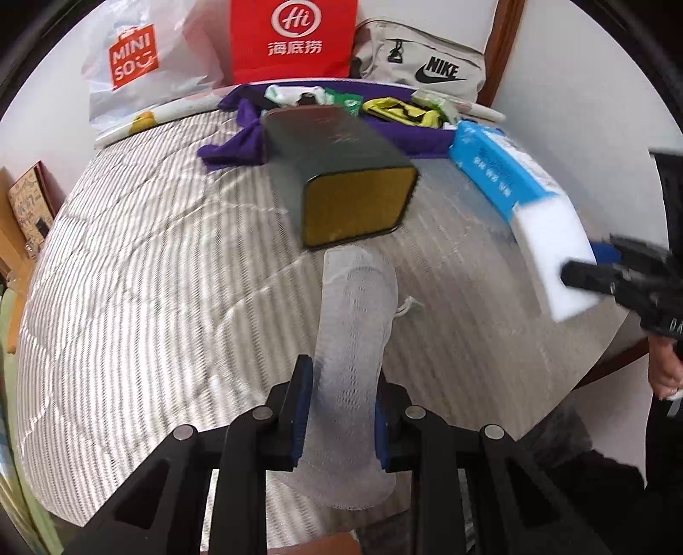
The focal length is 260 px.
Relative to the camera, is the surface at 200,150 nearer than the block at 555,255? Return a boolean. False
Which of these two is further from the camera: the surface at 259,111, the dark green box at 341,170? The surface at 259,111
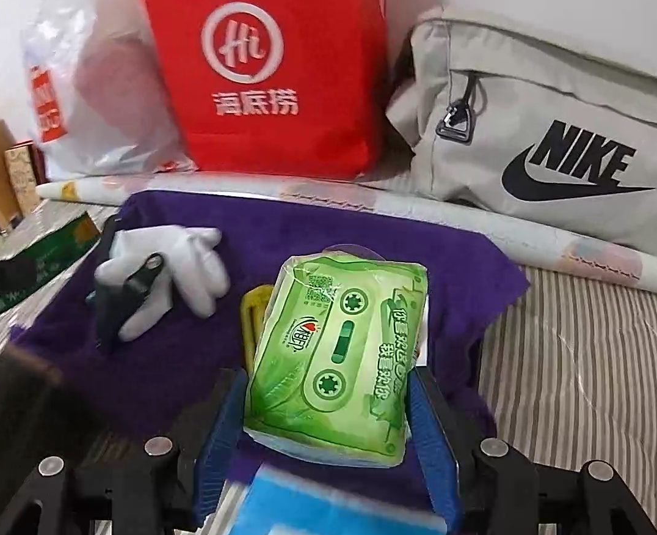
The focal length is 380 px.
Relative to the camera, is the quilted bedspread at 594,383 nearer than the white fabric glove at 179,266? Return a boolean. True
Which of these two is further from the camera: the slouching grey Nike pouch at 563,132, the crumpled translucent plastic bag at 87,65? The crumpled translucent plastic bag
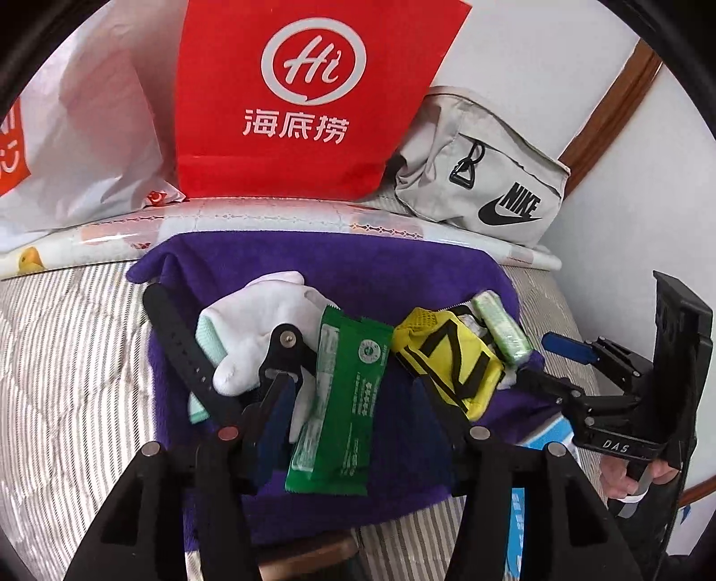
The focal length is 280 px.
Relative to the camera, is the white glove at 264,326 nearer than the grey Nike pouch at 483,174? Return a boolean. True
Which of these two is further from the camera: the red paper bag at 309,90, the surface at 139,371? The red paper bag at 309,90
